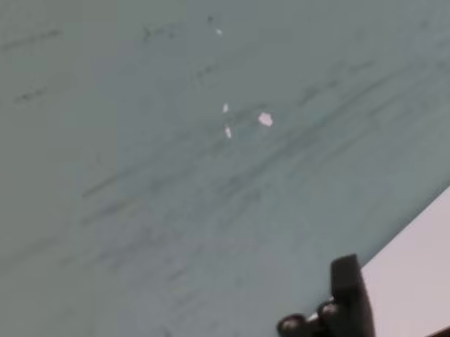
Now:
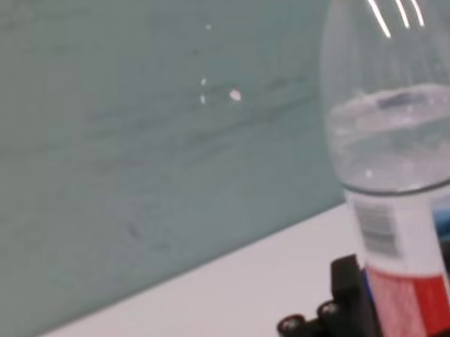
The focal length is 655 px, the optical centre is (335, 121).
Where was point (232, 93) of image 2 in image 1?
[261, 117]
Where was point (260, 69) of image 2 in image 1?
[288, 79]
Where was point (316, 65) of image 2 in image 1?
[348, 62]
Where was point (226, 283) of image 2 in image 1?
out of view
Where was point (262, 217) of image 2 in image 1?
[316, 272]
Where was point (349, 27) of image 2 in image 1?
out of view
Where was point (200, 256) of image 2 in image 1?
out of view
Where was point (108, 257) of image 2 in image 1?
out of view
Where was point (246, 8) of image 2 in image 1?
out of view
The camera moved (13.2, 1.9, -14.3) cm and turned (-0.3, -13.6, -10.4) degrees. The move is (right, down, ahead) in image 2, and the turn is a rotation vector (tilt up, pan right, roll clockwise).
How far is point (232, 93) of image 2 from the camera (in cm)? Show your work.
In image 1: (261, 117)
Lens distortion: small
With the camera's turn undone = (261, 117) rotated by (0.3, 13.6, 10.4) degrees = (419, 114)
Shift in x = 419 − 232 = 187 px
Pixels from centre = 419 − 335 = 84 px
Depth = (focal length × move right − pixels from centre × move ahead) ÷ shift = (655 × 13.2 − 84 × (-14.3)) ÷ 187 = (8646 − (-1201.2)) ÷ 187 = 9847.2 ÷ 187 = 52.7 cm
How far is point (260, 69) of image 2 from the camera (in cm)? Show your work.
In image 1: (288, 79)
Lens distortion: small
With the camera's turn undone = (288, 79) rotated by (0.3, 13.6, 10.4) degrees = (453, 81)
Shift in x = 453 − 260 = 193 px
Pixels from centre = 453 − 335 = 118 px
Depth = (focal length × move right − pixels from centre × move ahead) ÷ shift = (655 × 13.2 − 118 × (-14.3)) ÷ 193 = (8646 − (-1687.4)) ÷ 193 = 10333.4 ÷ 193 = 53.5 cm
